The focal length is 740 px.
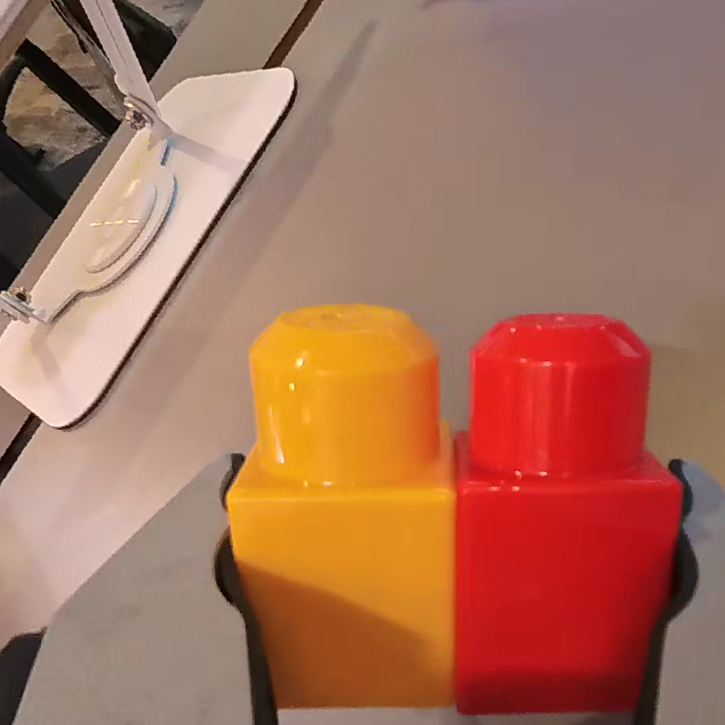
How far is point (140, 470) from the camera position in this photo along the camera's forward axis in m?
0.333

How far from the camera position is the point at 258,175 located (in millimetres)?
412

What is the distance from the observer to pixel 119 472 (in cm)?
34.5

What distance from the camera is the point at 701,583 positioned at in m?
0.087
